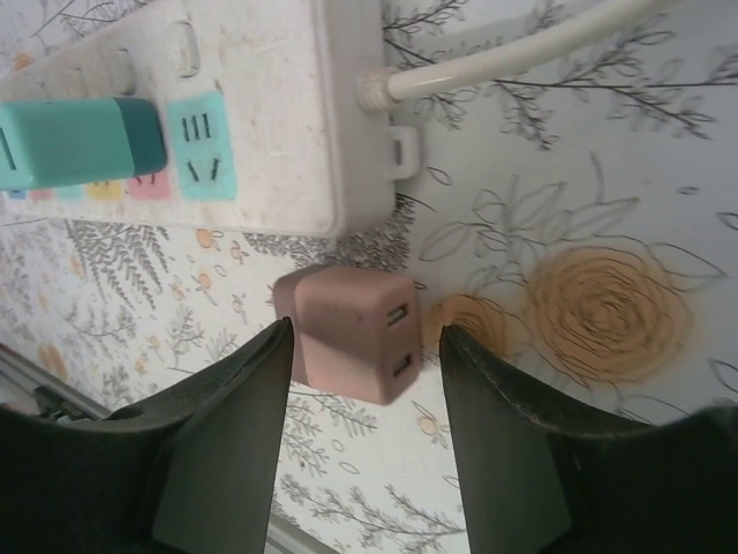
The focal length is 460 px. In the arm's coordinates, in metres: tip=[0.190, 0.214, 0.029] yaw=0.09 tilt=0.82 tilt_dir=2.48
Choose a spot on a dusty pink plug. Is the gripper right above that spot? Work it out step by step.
Dusty pink plug: pixel (354, 317)
Where the gripper would land: (366, 333)
Offset right in the image: about 0.002 m
Offset up in the image: about 0.009 m
Image right, in the arm's axes = (cos(yaw), sin(yaw)) = (cos(0.09), sin(0.09)) = (0.996, 0.090)
Image up, in the arm's axes = (-sin(yaw), cos(yaw)) = (-0.090, 0.996)
Move = offset right * image right + offset up * image up = 0.002 * (0.996, 0.090) + 0.009 * (-0.090, 0.996) = (0.001, 0.009) m
New position = tip + move = (0.190, 0.214) + (0.001, 0.009) = (0.191, 0.223) m
Distance to move = sqrt(0.001^2 + 0.009^2) = 0.009 m
Lined up (within 0.02 m)? 0.009 < 0.02, so yes
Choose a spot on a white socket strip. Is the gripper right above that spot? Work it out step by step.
White socket strip: pixel (278, 66)
Where the gripper would land: (366, 333)
Offset right in the image: about -0.019 m
Offset up in the image: about 0.080 m
Image right, in the arm's axes = (cos(yaw), sin(yaw)) = (cos(0.09), sin(0.09)) = (0.996, 0.090)
Image up, in the arm's axes = (-sin(yaw), cos(yaw)) = (-0.090, 0.996)
Move = offset right * image right + offset up * image up = -0.019 * (0.996, 0.090) + 0.080 * (-0.090, 0.996) = (-0.026, 0.078) m
New position = tip + move = (0.190, 0.214) + (-0.026, 0.078) = (0.164, 0.292) m
Distance to move = sqrt((-0.026)^2 + 0.078^2) = 0.082 m
Lined up (within 0.02 m)? 0.082 >= 0.02, so no
